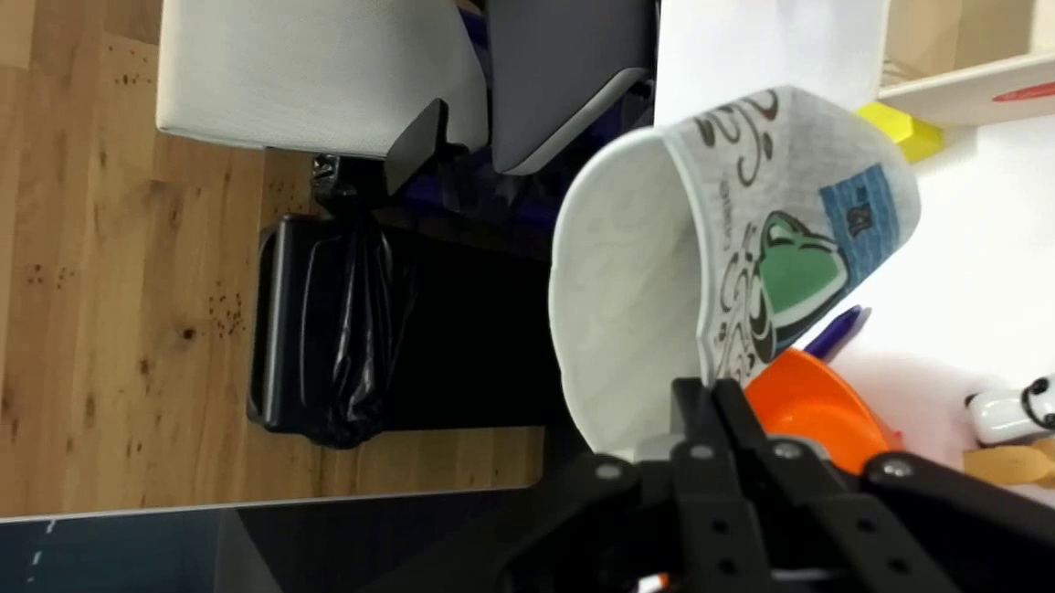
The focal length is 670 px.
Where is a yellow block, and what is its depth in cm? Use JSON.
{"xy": [915, 135], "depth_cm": 32.4}
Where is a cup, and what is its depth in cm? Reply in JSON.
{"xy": [741, 208], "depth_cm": 15.8}
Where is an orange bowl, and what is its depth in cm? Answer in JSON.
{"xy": [806, 405], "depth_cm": 39.4}
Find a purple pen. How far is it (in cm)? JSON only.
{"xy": [838, 330], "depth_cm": 36.8}
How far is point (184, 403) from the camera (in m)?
1.485
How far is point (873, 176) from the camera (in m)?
0.186
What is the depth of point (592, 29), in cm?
101.1
